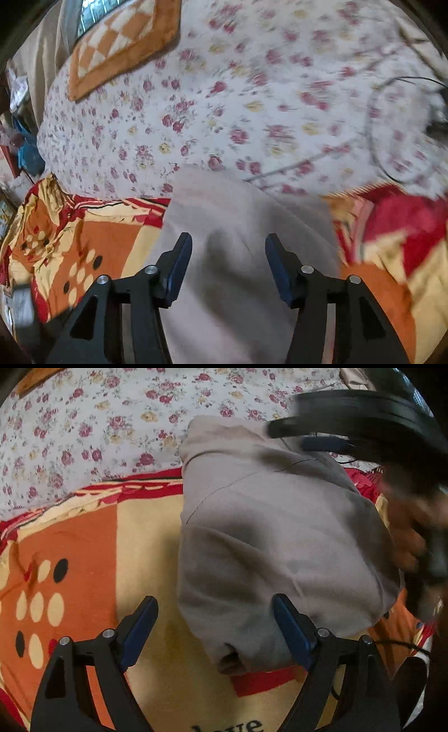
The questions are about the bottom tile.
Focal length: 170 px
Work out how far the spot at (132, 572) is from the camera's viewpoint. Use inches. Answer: around 6 in
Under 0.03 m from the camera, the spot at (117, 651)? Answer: no
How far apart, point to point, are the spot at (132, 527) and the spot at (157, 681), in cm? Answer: around 17 cm
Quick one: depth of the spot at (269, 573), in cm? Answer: around 11 cm
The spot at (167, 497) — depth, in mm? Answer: around 233 mm
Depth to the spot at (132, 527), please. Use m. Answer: around 0.19 m
